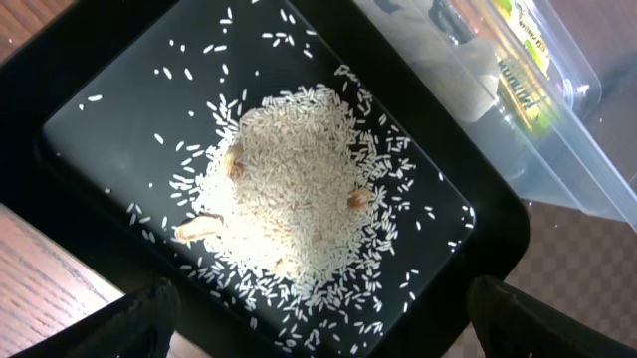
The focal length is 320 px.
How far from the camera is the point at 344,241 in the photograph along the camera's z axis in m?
0.220

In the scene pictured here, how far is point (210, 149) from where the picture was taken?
7.70 inches

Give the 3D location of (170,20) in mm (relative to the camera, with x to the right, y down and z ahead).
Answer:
(-88, -93, 187)

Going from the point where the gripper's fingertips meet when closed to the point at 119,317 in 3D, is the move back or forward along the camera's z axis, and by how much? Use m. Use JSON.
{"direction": "back", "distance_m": 0.022}

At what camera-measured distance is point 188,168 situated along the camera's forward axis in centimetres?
19.3

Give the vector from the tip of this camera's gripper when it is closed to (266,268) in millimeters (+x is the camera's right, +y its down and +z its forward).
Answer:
(-35, 23, 113)

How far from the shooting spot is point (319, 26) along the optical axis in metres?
0.204

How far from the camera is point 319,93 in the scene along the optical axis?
21.0cm

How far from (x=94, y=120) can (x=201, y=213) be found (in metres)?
0.079

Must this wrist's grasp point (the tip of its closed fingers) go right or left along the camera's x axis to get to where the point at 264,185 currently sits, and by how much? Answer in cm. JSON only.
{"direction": "left", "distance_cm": 3.5}

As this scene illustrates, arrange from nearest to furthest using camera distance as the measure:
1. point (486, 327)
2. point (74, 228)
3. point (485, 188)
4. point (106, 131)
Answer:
1. point (486, 327)
2. point (74, 228)
3. point (106, 131)
4. point (485, 188)

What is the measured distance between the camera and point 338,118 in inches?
8.43

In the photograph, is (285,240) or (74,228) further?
(285,240)

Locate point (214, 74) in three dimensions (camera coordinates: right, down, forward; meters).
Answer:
(-0.065, -0.064, 0.194)

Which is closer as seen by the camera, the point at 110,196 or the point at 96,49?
the point at 96,49

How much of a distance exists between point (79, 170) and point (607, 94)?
393mm

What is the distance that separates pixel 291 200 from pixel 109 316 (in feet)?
0.463

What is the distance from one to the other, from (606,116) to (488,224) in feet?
0.491

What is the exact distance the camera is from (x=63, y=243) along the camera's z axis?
14.5 centimetres

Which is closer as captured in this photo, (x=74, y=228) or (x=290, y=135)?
(x=74, y=228)

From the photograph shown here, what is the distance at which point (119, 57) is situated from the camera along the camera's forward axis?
182 millimetres

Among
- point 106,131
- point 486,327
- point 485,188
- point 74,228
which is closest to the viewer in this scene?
point 486,327

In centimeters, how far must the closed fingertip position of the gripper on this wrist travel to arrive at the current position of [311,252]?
12.0

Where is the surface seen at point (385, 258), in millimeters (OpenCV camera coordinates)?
(45, 55, 229)

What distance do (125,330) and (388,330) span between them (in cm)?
19.9

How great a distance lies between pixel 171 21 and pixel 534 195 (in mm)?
253

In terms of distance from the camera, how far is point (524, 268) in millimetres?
259
